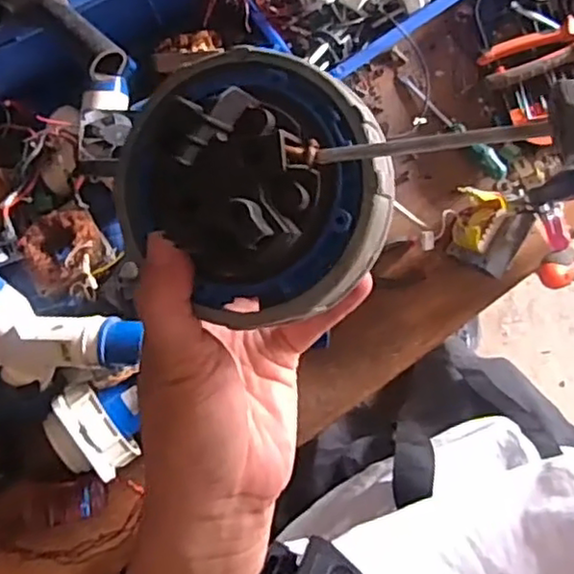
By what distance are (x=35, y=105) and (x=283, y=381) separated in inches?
22.62

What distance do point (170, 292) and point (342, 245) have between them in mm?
68

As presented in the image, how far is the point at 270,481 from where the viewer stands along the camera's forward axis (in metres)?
0.289

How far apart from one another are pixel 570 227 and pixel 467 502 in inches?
18.20

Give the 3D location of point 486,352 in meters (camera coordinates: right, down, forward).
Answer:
(0.451, 0.136, 1.470)

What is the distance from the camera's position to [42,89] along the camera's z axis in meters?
0.740

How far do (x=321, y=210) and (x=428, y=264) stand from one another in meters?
0.583

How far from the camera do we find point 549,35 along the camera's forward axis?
0.753m

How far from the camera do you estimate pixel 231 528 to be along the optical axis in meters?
0.285

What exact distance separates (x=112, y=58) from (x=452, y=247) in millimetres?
437

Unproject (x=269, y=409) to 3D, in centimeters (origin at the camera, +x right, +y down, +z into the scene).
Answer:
(-0.7, 5.2, 30.1)

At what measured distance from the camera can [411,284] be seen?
80.0 cm

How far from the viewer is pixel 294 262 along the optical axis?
0.803ft

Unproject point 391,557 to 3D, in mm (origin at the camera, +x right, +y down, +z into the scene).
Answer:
(68, 166, 435)

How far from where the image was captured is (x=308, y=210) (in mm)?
240

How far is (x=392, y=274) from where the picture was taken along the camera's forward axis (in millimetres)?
794

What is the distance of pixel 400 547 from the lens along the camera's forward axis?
0.442 meters

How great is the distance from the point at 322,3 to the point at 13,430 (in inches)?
22.88
